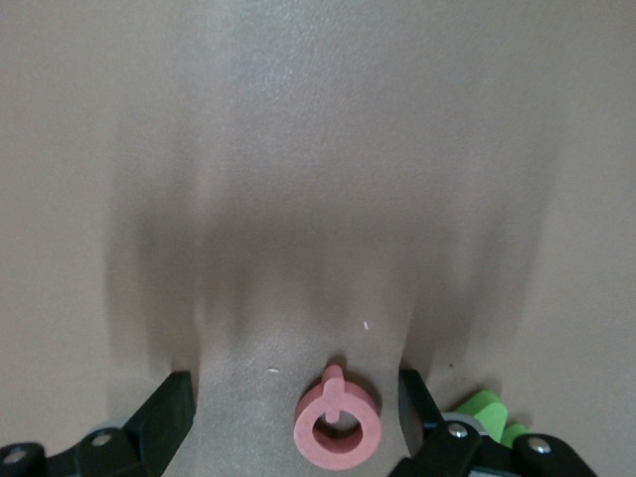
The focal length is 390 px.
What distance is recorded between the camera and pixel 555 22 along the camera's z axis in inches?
4.81

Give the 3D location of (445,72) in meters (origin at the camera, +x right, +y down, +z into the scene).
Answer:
(0.041, -0.055, 0.125)

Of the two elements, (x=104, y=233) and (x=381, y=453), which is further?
(x=381, y=453)

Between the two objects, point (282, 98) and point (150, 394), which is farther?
point (150, 394)

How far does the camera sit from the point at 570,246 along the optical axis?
137 millimetres

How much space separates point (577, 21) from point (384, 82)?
65 millimetres

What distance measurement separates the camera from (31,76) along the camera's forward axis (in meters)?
0.12

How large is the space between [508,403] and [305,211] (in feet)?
0.36

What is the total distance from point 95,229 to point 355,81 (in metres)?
0.10

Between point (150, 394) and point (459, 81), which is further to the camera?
point (150, 394)

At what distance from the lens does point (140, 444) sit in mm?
110

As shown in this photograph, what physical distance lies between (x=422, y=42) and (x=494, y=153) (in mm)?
44

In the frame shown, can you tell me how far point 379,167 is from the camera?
13.1 cm

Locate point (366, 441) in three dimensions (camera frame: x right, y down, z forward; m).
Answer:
(0.017, 0.077, 0.145)

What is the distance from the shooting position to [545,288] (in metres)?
0.14

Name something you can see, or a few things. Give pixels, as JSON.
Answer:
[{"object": "red ring-shaped letter", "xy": [336, 424]}]

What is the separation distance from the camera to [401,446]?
15.3 centimetres

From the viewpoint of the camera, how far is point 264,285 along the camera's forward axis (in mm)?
138
